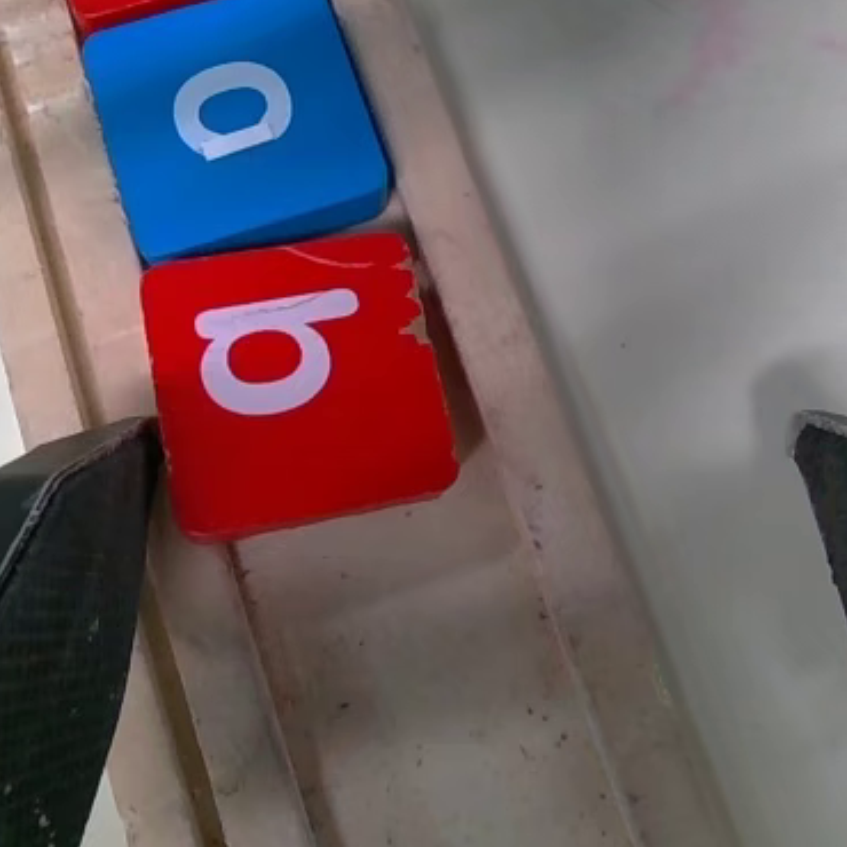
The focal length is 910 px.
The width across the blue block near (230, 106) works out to 3.3 centimeters.
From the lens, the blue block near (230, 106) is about 11.5 centimeters away.
